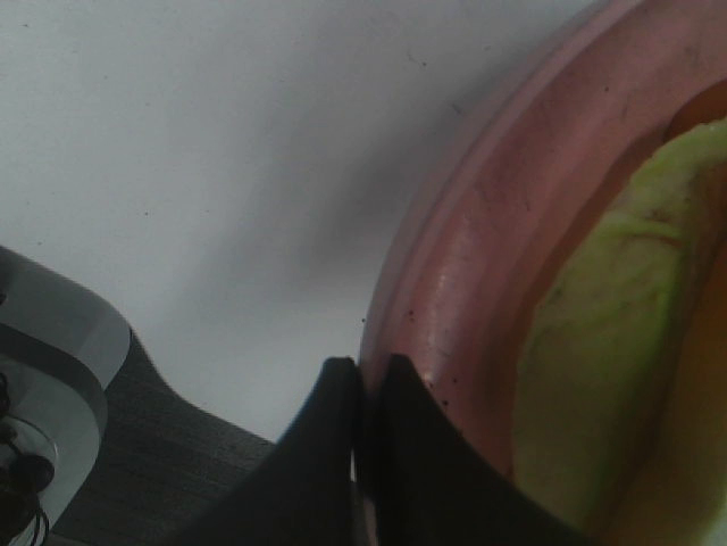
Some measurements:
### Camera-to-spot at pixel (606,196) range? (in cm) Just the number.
13.1

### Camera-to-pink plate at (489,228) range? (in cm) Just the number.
12.3

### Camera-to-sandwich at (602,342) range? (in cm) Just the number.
13.5

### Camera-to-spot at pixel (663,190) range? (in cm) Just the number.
13.3

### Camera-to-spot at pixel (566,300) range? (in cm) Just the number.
13.3

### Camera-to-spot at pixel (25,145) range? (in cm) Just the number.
19.8

